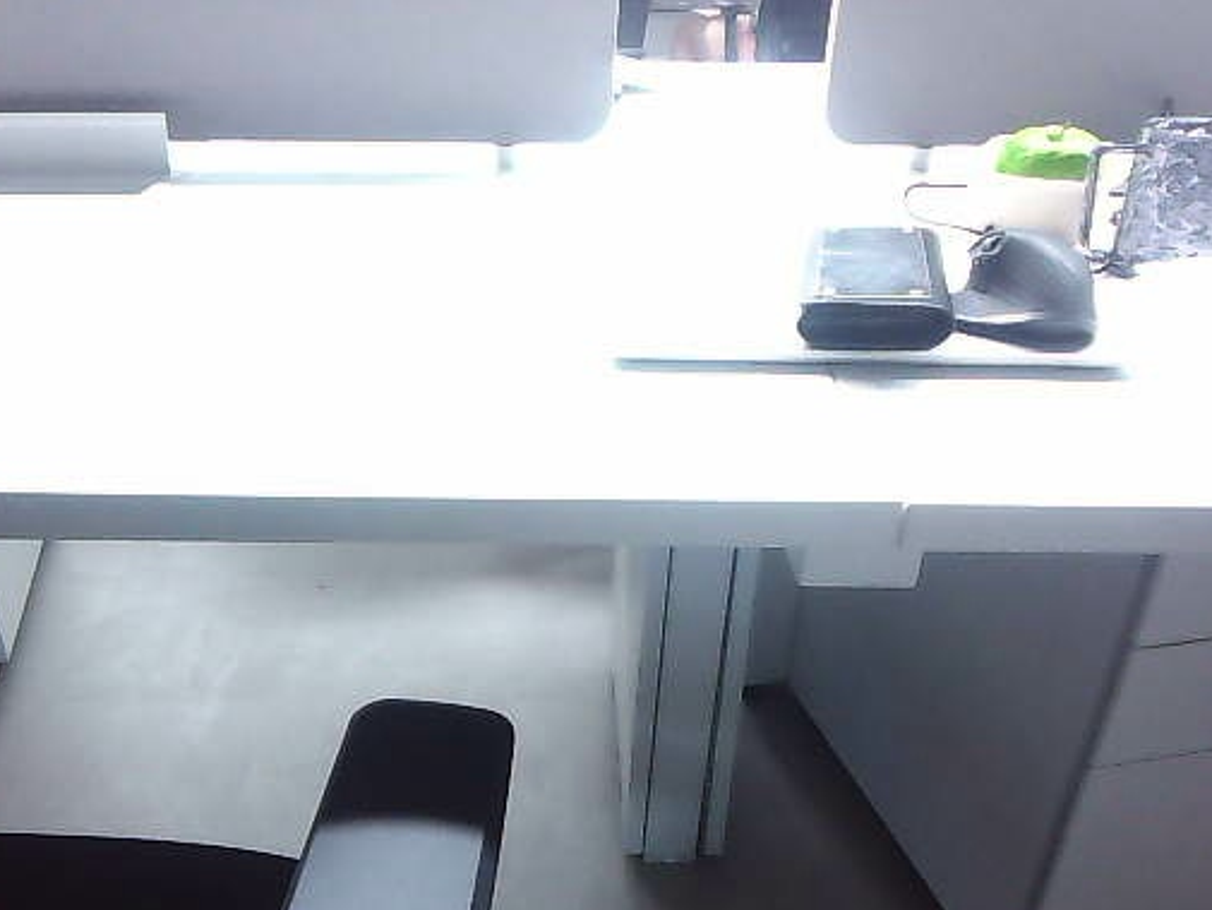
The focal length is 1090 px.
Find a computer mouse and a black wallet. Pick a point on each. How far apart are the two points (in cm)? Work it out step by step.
Computer mouse: pixel (1026, 296), depth ≈ 63.4 cm
Black wallet: pixel (877, 294), depth ≈ 61.2 cm
Offset in the image plane ≈ 9.3 cm
Depth offset = 63.4 - 61.2 = 2.2 cm
Distance = √(offset in the image plane² + depth offset²) = √(9.3² + 2.2²) = 9.6 cm
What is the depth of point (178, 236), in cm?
85.9
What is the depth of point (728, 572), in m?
1.144
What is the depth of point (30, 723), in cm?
154.9
